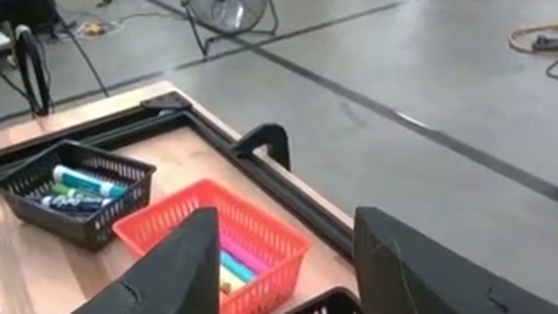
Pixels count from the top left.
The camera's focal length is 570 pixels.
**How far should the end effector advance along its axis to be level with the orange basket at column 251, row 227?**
Roughly 36.9cm

